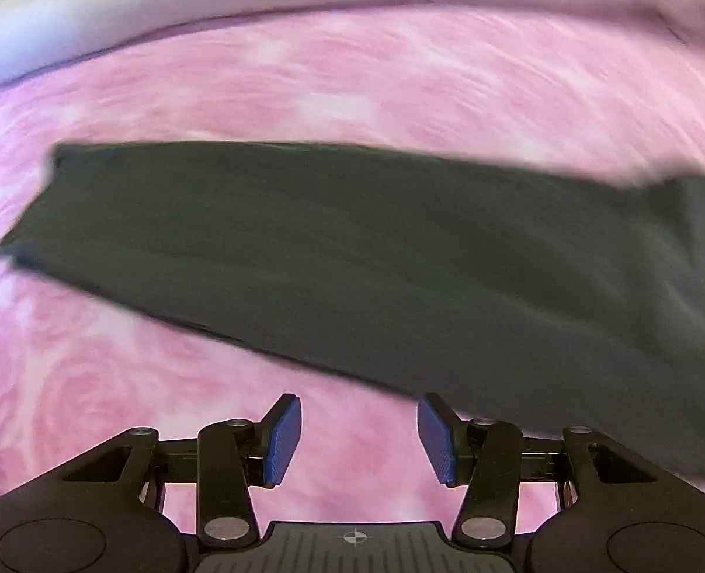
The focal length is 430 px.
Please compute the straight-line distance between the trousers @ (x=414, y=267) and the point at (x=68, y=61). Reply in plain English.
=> From the trousers @ (x=414, y=267) to the point at (x=68, y=61) it is 0.592 m.
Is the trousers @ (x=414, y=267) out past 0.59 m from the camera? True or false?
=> false
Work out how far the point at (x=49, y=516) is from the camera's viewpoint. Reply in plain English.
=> The distance from the camera to the point at (x=49, y=516) is 0.048 m.
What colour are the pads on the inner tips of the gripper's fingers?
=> Blue
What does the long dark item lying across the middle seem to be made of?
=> Fabric
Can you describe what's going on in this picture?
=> A dark piece of fabric, possibly a trouser leg, is lying across a pink and white patterned cloth. The two fingers of a black gripper reach in from the bottom edge, held apart with nothing between them. Some pale material runs along the top, and parts of the view are blurred.
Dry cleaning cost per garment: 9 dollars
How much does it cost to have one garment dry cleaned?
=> 9 dollars
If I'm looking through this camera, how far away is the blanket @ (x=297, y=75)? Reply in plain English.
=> The range from the camera to the blanket @ (x=297, y=75) is 0.417 m.
